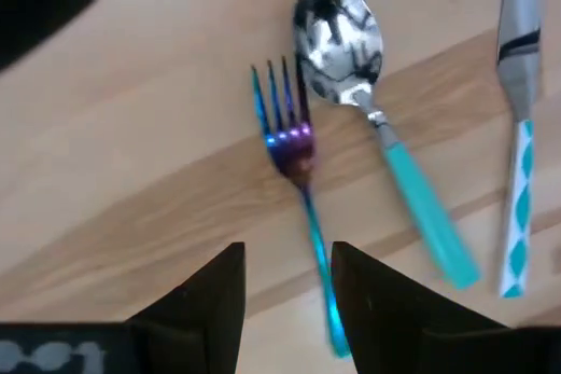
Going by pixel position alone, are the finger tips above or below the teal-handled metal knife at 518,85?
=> below
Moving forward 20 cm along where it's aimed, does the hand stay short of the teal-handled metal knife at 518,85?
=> nope
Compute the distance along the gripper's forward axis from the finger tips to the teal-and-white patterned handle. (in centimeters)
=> 10.6
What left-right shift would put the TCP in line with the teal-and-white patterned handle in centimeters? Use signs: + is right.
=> 15.5
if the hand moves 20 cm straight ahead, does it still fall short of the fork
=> nope
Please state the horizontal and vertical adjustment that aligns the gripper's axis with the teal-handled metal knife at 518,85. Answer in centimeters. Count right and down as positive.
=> (12.9, -4.9)
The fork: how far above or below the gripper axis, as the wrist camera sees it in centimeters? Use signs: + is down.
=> -2.1
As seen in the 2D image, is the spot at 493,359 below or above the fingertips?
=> below
